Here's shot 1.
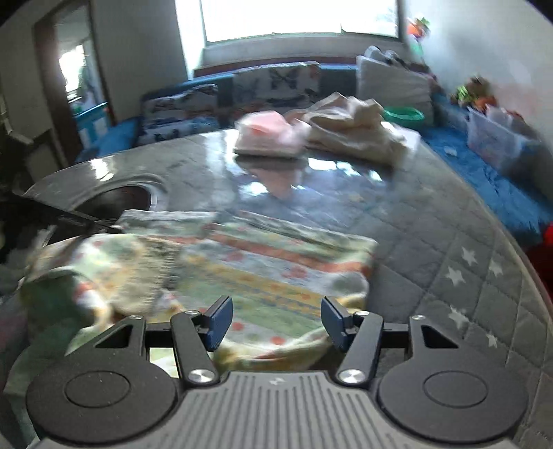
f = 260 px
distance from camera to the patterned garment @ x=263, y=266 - 236 mm
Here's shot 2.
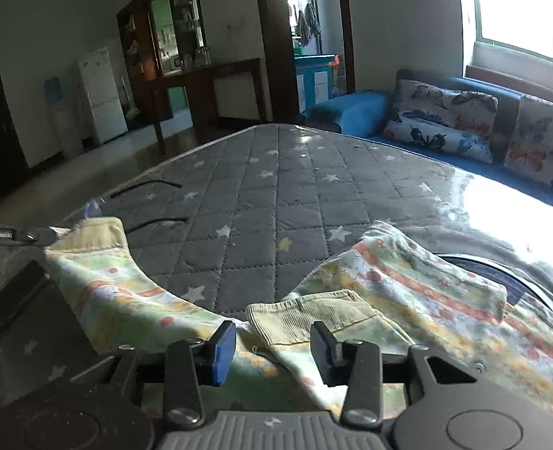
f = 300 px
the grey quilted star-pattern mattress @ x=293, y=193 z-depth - 401 mm
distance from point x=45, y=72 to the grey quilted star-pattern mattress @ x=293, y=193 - 4888 mm
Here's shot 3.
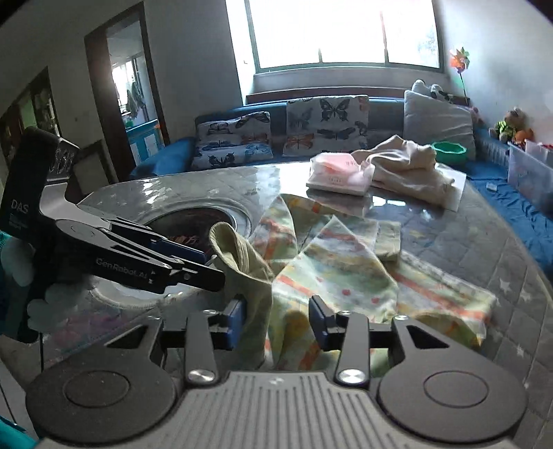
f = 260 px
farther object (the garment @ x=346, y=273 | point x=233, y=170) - Point x=233, y=170
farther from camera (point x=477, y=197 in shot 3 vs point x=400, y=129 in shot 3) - Point x=400, y=129 in shot 3
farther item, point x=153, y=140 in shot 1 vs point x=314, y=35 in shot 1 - Point x=314, y=35 in shot 1
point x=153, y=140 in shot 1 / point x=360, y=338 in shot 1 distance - 1853 mm
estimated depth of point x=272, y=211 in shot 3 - 346 mm
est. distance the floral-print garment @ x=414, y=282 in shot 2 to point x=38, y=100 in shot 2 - 5045 mm
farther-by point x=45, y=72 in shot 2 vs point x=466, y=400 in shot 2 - 2998 mm
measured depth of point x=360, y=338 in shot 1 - 76 mm
